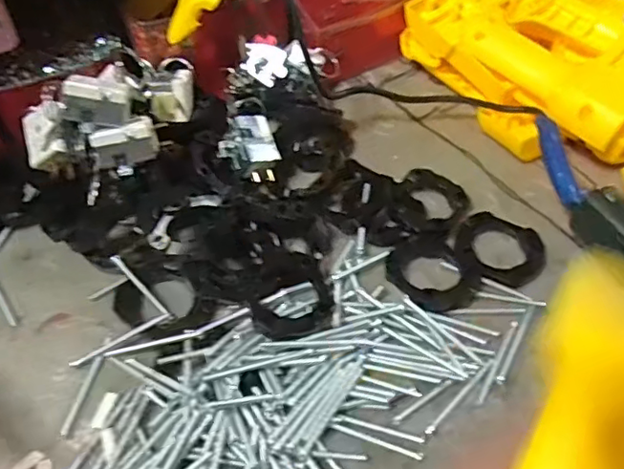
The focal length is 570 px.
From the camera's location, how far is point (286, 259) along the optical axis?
1.204 feet

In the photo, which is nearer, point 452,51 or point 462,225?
point 462,225

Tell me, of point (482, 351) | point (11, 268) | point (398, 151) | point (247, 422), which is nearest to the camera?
point (247, 422)

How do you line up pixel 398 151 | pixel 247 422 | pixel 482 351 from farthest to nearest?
pixel 398 151 → pixel 482 351 → pixel 247 422

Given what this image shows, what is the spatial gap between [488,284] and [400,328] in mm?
72

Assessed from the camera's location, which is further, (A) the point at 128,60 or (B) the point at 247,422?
(A) the point at 128,60

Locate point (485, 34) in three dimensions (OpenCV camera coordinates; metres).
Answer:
(0.136, -0.157, 0.448)

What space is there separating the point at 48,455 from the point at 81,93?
8.52 inches

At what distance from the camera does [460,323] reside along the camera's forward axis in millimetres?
351

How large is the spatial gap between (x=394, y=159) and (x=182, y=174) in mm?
165

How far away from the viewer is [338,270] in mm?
375

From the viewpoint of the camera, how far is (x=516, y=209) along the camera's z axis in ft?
1.38

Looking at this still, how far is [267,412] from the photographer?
0.31 metres

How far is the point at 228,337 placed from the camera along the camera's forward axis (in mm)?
332

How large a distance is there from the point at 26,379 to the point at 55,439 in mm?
45

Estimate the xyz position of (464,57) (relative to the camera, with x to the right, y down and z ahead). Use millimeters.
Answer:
(125, -144, 466)

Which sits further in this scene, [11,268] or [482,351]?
[11,268]

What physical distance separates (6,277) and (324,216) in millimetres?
216

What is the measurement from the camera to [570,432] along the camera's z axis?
10.9 centimetres

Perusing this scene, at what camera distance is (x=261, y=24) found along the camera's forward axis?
461 mm

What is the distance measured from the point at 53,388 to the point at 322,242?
0.624 ft

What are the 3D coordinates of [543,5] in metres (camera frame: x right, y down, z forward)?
(0.194, -0.192, 0.478)

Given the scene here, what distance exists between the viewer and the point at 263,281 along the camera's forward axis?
0.36 m
